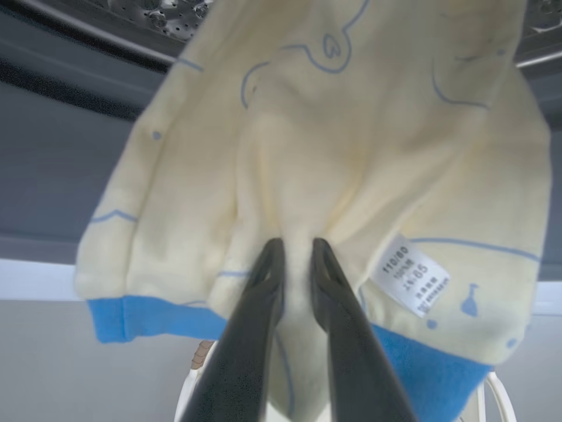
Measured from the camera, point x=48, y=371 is 40.6 cm away.
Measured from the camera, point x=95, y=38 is 11.8 cm away.
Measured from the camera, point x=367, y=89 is 11.1 cm away.
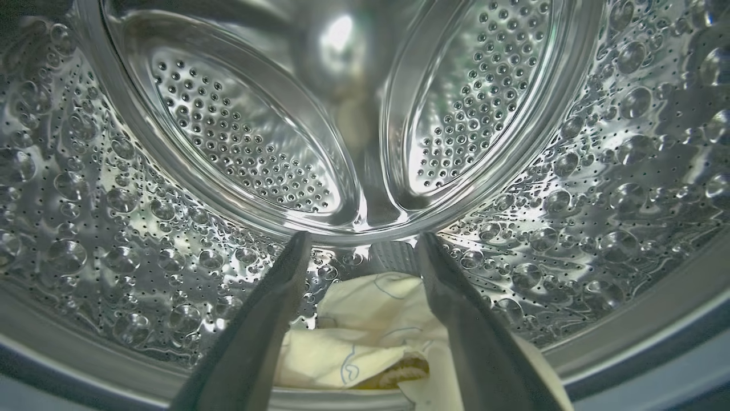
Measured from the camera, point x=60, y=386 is 11.0 cm away.
